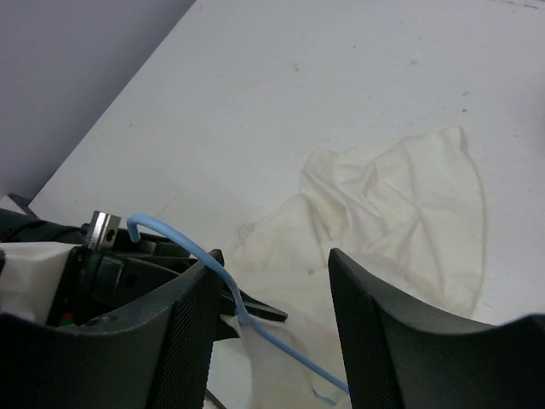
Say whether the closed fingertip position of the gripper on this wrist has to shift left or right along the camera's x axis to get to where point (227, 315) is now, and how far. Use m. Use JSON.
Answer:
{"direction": "left", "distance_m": 0.029}

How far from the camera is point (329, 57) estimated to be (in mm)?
547

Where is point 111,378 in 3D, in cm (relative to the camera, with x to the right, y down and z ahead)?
(-2.8, 2.8, 5.5)

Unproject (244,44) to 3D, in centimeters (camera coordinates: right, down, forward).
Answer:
(-6.3, -30.1, 60.8)

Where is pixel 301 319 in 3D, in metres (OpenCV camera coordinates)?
(0.027, 0.136, 0.416)

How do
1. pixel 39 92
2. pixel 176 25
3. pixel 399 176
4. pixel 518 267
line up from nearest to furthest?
pixel 518 267
pixel 399 176
pixel 39 92
pixel 176 25

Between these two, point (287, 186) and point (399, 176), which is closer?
point (399, 176)

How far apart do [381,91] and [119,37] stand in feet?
1.687

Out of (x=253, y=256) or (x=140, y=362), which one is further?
(x=253, y=256)

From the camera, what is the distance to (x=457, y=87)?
468 mm

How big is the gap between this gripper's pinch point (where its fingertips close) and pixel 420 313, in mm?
79

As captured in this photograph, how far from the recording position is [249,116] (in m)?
0.548

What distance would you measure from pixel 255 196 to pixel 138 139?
0.265 m

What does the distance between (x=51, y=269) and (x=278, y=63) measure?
516mm

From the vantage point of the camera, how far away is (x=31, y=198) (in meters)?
0.662

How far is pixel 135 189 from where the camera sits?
0.561 meters

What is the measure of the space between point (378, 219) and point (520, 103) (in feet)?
0.800

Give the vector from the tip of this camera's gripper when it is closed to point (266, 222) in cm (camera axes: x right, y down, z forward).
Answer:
(-1.7, 0.0, 30.7)

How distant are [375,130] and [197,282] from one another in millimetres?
430

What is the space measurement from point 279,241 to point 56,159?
51.8 cm

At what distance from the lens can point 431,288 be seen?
1.281ft

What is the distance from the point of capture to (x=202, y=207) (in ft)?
1.683

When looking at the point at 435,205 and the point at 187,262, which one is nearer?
the point at 187,262

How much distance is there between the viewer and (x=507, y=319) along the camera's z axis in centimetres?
36.0

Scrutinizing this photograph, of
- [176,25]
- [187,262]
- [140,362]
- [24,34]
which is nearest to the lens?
[140,362]

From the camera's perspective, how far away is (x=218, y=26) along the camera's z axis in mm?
643

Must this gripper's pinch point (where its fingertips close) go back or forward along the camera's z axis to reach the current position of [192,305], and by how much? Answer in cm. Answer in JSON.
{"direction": "back", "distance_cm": 4.9}
